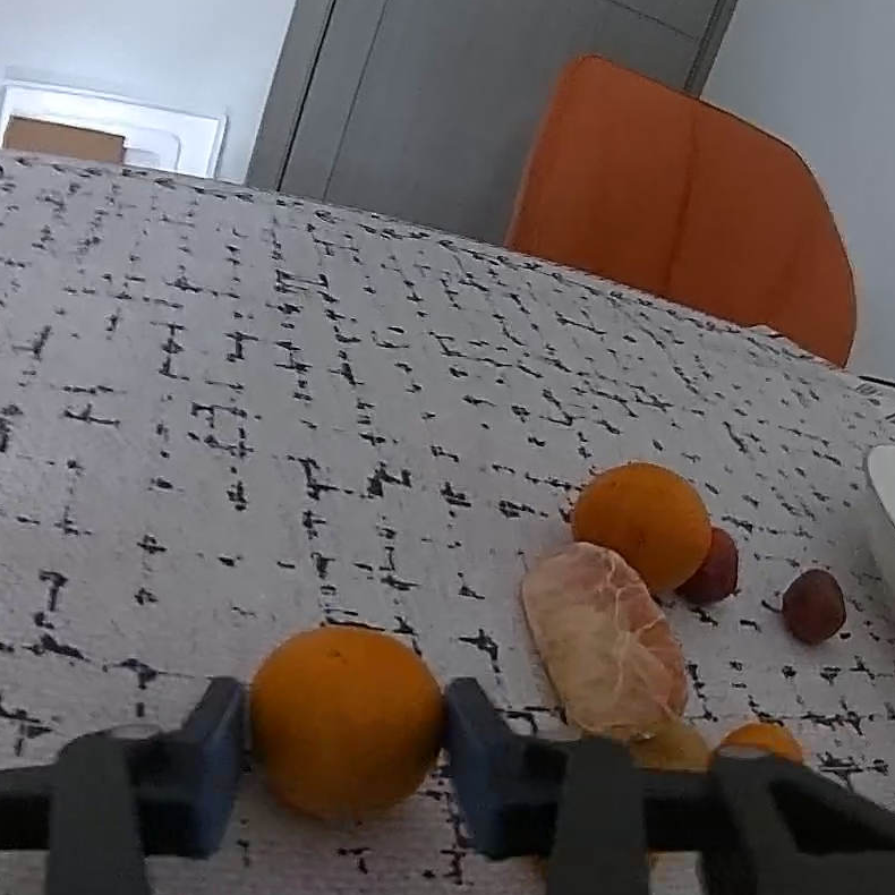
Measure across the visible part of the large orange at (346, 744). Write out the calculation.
Physical span ≈ 3.6 cm
Endpoints: (346, 625), (346, 821)
Span in the image = 821 - 625 = 196 px
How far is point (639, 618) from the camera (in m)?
0.212
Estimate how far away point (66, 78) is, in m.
1.460
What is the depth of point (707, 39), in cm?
153.3
